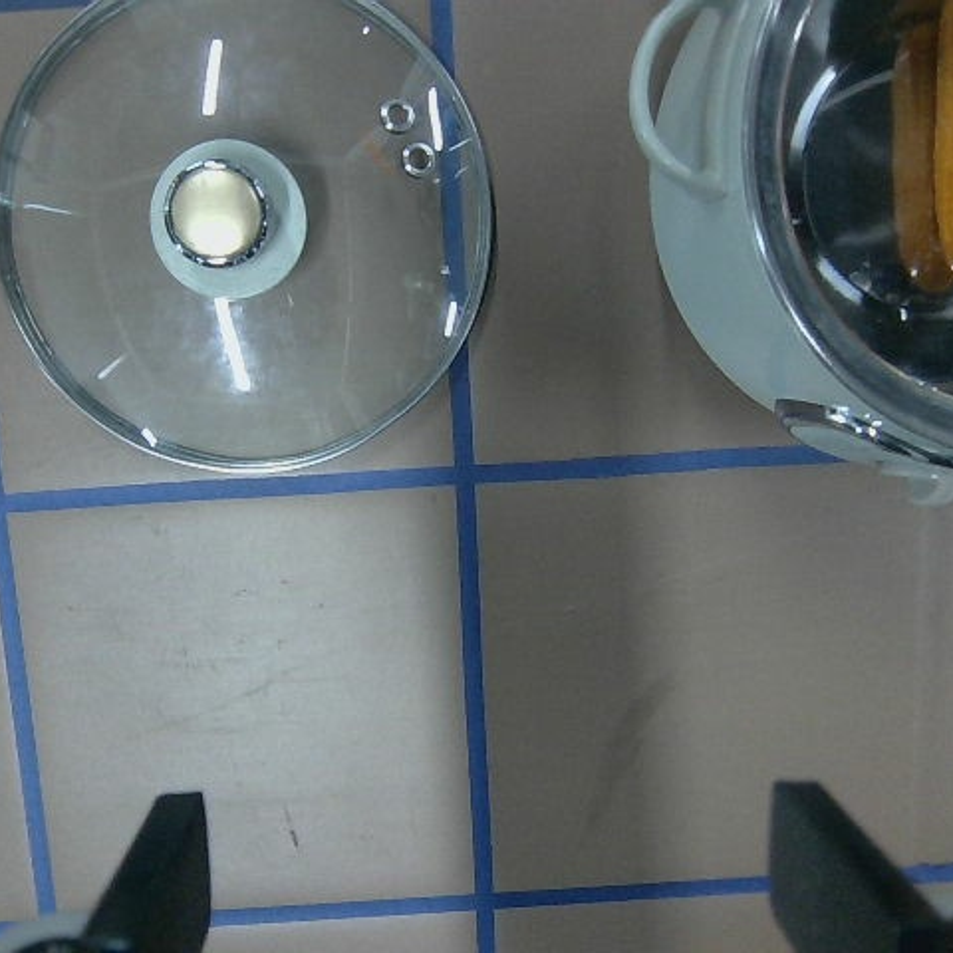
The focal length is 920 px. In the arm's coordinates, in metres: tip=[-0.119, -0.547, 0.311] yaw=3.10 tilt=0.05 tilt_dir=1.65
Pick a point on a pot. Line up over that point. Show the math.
Pot: at (721, 261)
Spot straight below the gripper: (431, 499)
Gap right in the image ≈ 0.110 m
Gap up in the image ≈ 0.111 m
Image right, in the arm's axes = (cos(yaw), sin(yaw)) = (cos(3.10), sin(3.10)) = (-0.999, 0.042)
Image up, in the arm's axes = (-sin(yaw), cos(yaw)) = (-0.042, -0.999)
Move = gap right * image right + gap up * image up = 0.110 * (-0.999, 0.042) + 0.111 * (-0.042, -0.999) = (-0.115, -0.106) m
Goal = tip + move = (-0.119, -0.547) + (-0.115, -0.106) = (-0.234, -0.653) m
Distance to move = sqrt((-0.115)^2 + (-0.106)^2) = 0.156 m
Lined up already (within 0.02 m)? 0.156 >= 0.02, so no
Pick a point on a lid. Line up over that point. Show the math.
Lid: at (108, 318)
Spot straight below the gripper: (431, 499)
Gap right in the image ≈ -0.159 m
Gap up in the image ≈ 0.092 m
Image right, in the arm's axes = (cos(yaw), sin(yaw)) = (cos(3.10), sin(3.10)) = (-0.999, 0.042)
Image up, in the arm's axes = (-sin(yaw), cos(yaw)) = (-0.042, -0.999)
Move = gap right * image right + gap up * image up = -0.159 * (-0.999, 0.042) + 0.092 * (-0.042, -0.999) = (0.155, -0.099) m
Goal = tip + move = (-0.119, -0.547) + (0.155, -0.099) = (0.036, -0.646) m
Distance to move = sqrt(0.155^2 + (-0.099)^2) = 0.184 m
Lined up already (within 0.02 m)? 0.184 >= 0.02, so no
